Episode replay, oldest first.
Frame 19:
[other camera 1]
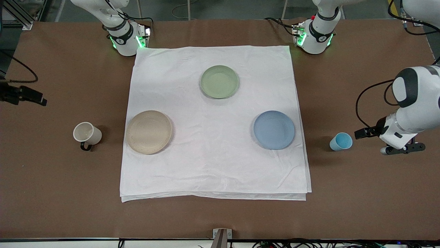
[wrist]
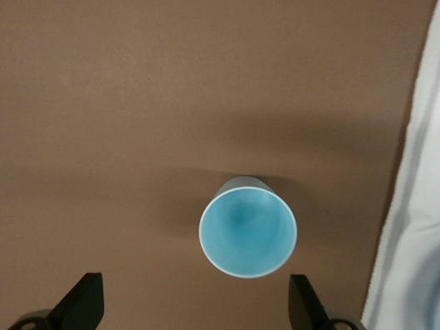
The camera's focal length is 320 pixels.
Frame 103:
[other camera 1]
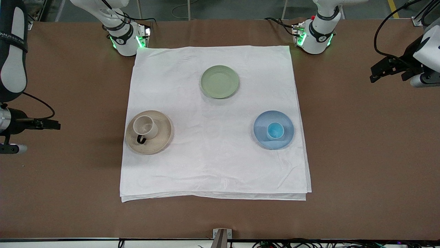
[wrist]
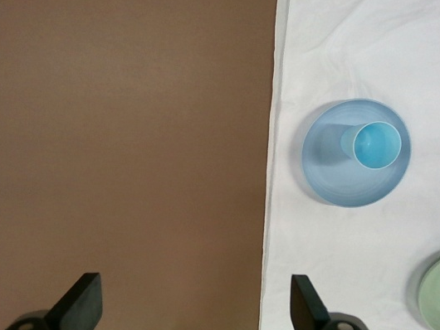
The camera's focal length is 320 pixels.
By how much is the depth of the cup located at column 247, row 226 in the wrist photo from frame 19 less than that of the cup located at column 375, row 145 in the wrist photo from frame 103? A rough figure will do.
22 cm
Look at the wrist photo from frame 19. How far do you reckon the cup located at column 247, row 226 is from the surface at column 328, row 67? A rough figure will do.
17 cm
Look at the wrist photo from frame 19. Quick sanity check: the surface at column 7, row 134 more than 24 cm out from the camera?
yes
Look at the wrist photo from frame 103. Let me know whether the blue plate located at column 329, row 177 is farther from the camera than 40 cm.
yes
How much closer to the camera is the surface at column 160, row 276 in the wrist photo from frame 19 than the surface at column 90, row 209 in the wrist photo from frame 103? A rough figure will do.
27 cm
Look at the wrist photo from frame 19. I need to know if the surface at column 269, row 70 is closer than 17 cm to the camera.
no
